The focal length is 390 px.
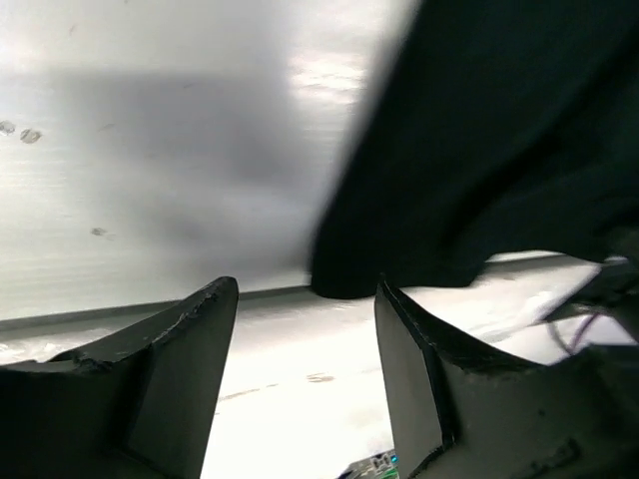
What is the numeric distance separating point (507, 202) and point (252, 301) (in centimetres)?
13.3

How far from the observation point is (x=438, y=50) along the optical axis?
0.124 m

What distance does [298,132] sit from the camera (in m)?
0.130

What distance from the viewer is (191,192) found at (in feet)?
0.438

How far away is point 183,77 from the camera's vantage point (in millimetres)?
105

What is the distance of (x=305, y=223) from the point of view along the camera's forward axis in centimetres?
16.5

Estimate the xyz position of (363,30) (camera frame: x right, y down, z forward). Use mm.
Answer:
(13, -61, 112)

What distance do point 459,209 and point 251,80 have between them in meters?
0.118

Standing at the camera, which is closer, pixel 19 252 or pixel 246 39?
pixel 246 39

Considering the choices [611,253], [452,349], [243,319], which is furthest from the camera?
[611,253]

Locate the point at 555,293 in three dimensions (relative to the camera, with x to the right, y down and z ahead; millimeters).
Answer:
(199, 43, 326)

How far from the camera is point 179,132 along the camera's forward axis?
116mm

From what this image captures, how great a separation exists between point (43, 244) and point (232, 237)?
0.063 metres

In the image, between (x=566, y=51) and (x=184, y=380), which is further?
(x=566, y=51)

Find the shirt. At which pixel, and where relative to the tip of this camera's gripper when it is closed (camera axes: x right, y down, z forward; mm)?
(479, 150), offset (72, -55, 10)

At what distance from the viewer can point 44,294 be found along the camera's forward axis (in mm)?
145

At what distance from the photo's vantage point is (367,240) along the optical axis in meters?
0.185

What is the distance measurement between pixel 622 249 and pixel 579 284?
0.307 feet
